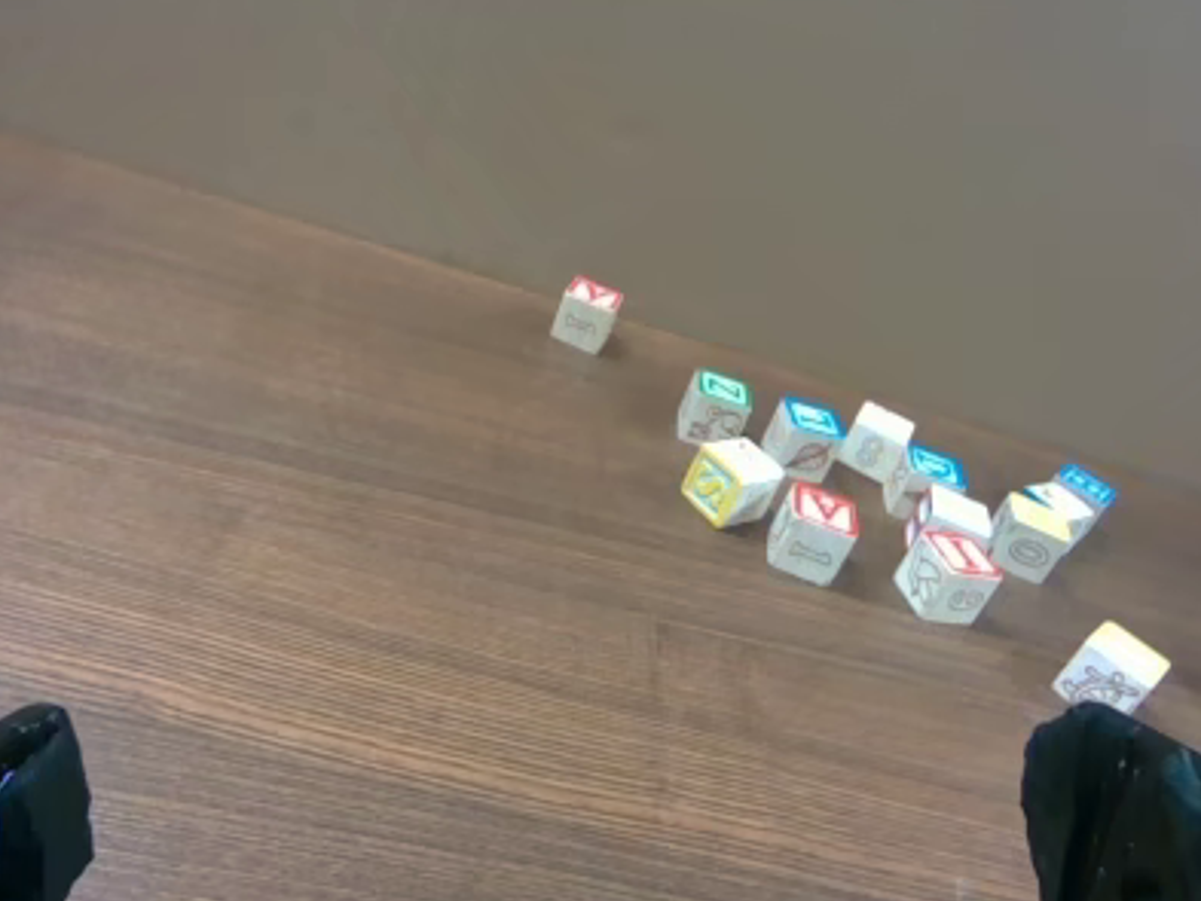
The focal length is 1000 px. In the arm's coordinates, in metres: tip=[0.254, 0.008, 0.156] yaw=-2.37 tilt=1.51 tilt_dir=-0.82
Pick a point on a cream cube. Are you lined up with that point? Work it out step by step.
Cream cube: at (1116, 667)
Where the gripper would land if lowered straight down: below the picture
Error right in the picture: about 0.285 m
Error up in the picture: about 0.239 m
Picture right, in the arm's axes = (cos(yaw), sin(yaw)) = (cos(-2.37), sin(-2.37)) = (-0.717, -0.697)
Picture up, in the arm's axes = (-sin(yaw), cos(yaw)) = (0.697, -0.717)
Move = error right * picture right + error up * picture up = 0.285 * (-0.717, -0.697) + 0.239 * (0.697, -0.717) = (-0.038, -0.370) m
Goal = tip + move = (0.254, 0.008) + (-0.038, -0.370) = (0.216, -0.362) m
Length of the move = sqrt((-0.038)^2 + (-0.370)^2) = 0.372 m
Lined up (within 0.02 m)? 0.372 >= 0.02, so no
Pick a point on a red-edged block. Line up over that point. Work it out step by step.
Red-edged block: at (820, 505)
Where the gripper would land if lowered straight down: below the picture
Error right in the picture: about 0.160 m
Error up in the picture: about 0.298 m
Picture right, in the arm's axes = (cos(yaw), sin(yaw)) = (cos(-2.37), sin(-2.37)) = (-0.717, -0.697)
Picture up, in the arm's axes = (-sin(yaw), cos(yaw)) = (0.697, -0.717)
Move = error right * picture right + error up * picture up = 0.160 * (-0.717, -0.697) + 0.298 * (0.697, -0.717) = (0.093, -0.325) m
Goal = tip + move = (0.254, 0.008) + (0.093, -0.325) = (0.347, -0.317) m
Length of the move = sqrt(0.093^2 + (-0.325)^2) = 0.338 m
Lined up before the move (within 0.02 m)? 0.338 >= 0.02, so no
